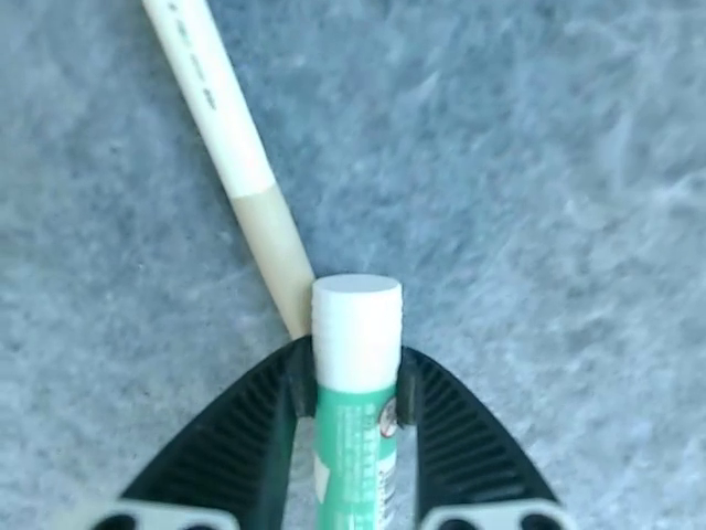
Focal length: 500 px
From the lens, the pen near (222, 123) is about 5 inches away.
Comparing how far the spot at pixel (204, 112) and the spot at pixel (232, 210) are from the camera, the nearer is the spot at pixel (204, 112).
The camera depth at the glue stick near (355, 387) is 5 inches.
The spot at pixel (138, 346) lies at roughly 6 inches from the camera.
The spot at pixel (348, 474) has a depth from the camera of 5 inches.
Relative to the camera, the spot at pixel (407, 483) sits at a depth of 6 inches.
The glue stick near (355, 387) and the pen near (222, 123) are 3 inches apart.
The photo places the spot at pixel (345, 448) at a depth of 5 inches.
